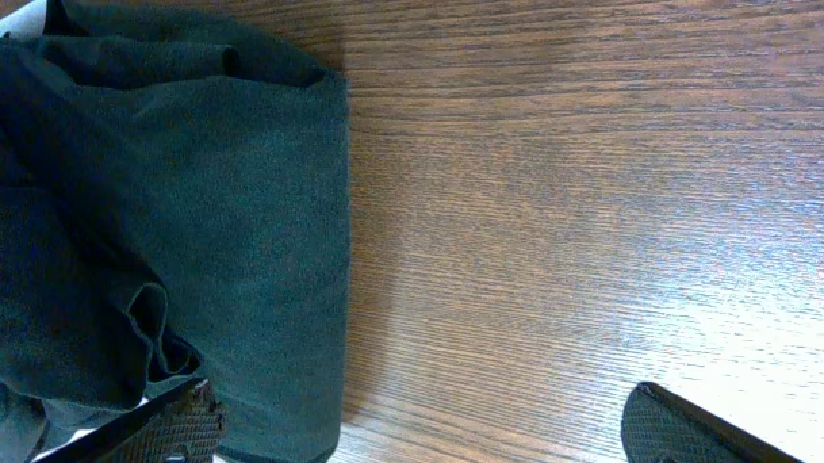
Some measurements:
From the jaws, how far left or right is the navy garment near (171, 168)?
9.4 cm left.
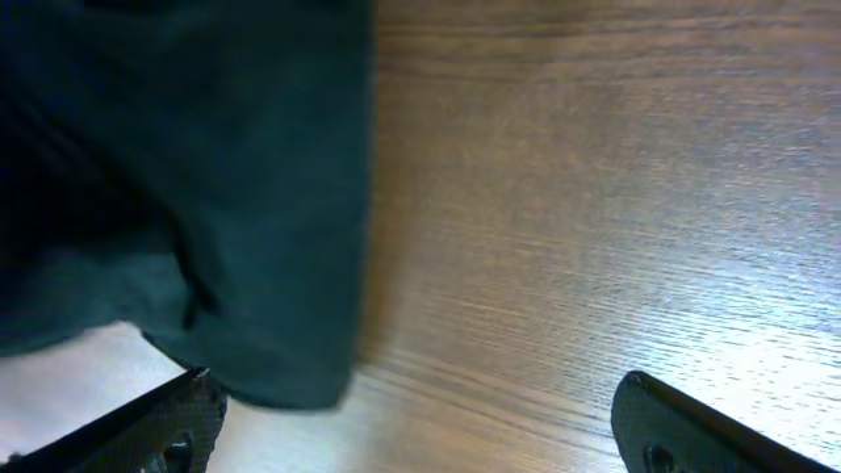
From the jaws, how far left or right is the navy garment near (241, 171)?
7.7 cm left.
